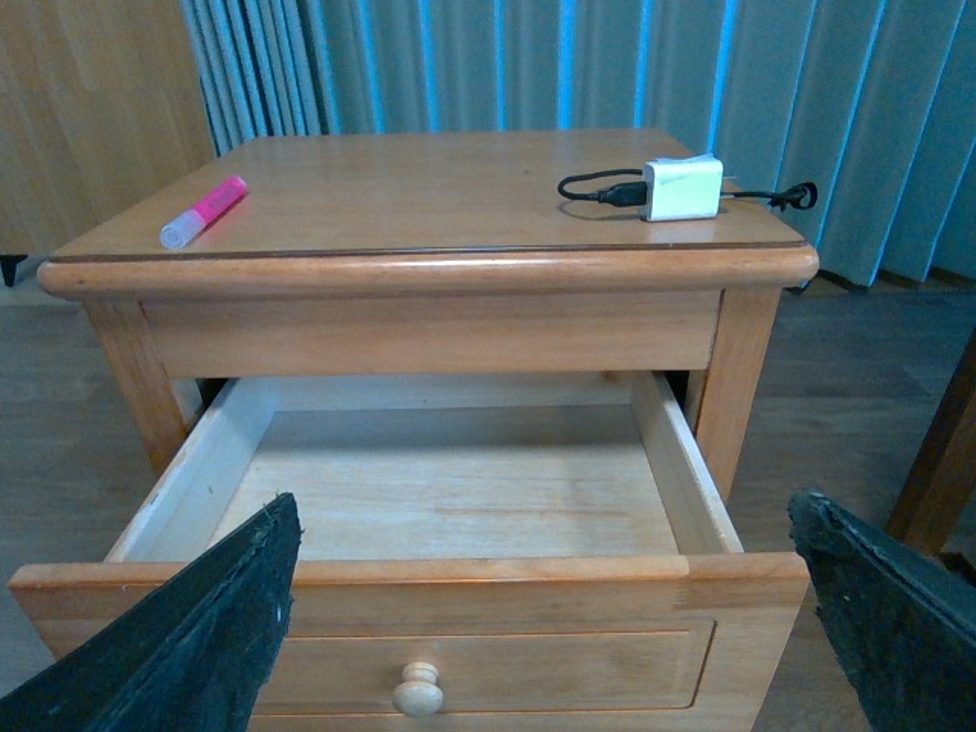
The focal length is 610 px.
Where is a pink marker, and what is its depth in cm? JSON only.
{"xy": [208, 209], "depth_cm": 42.7}
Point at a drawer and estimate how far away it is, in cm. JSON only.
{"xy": [520, 532], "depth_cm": 44.2}
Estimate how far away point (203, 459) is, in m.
0.420
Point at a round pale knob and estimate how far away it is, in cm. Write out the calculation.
Pixel: (418, 697)
Opposite edges: (395, 689), (439, 689)
Span in the image = 439 − 395 = 44 px
Real span ≈ 2.2 cm
Depth = focal length × real span ÷ span in the image = 610 × 2.2 ÷ 44 = 30.5 cm
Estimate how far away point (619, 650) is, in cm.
30.3
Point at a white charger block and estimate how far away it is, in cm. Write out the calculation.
Pixel: (682, 186)
Opposite edges: (682, 159), (682, 218)
Span in the image = 218 − 159 = 59 px
Real span ≈ 3.9 cm
Depth = focal length × real span ÷ span in the image = 610 × 3.9 ÷ 59 = 40.3 cm
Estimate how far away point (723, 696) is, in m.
0.324
